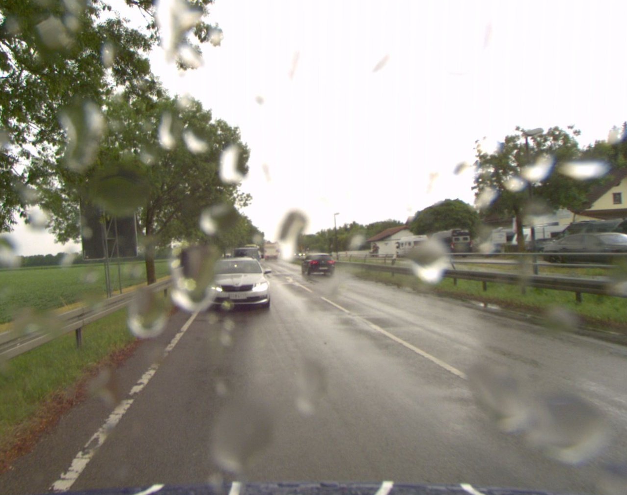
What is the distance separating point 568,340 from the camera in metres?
11.2

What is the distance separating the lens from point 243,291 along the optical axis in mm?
11367

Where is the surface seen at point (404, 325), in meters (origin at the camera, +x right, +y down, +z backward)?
(1.82, 1.68, -9.94)

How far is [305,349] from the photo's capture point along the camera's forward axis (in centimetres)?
770

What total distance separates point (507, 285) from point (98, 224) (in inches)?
462

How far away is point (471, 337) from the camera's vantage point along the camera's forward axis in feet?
28.4

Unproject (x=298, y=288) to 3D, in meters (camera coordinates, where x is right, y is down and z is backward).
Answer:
(-0.83, 1.79, -19.62)

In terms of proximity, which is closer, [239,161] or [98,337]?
[98,337]

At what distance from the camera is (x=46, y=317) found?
63.4ft

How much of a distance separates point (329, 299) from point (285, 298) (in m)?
1.50

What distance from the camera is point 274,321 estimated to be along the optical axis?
10.6 metres

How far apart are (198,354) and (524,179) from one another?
119 feet

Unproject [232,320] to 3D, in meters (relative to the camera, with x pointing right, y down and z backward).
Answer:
(-2.15, 1.85, -11.16)

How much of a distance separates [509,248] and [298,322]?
36.7m

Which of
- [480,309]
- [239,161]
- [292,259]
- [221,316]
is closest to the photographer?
[221,316]

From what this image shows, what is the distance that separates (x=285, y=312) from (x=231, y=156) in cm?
1746

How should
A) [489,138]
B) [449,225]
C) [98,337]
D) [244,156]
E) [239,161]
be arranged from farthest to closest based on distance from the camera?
[449,225] > [489,138] > [244,156] > [239,161] > [98,337]

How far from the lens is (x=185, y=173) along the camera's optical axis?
26808mm

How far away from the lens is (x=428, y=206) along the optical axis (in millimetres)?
59188

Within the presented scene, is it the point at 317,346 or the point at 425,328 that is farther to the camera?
the point at 425,328

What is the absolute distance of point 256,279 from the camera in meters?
12.4

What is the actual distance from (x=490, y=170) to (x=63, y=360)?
113ft

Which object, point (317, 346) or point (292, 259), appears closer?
point (317, 346)
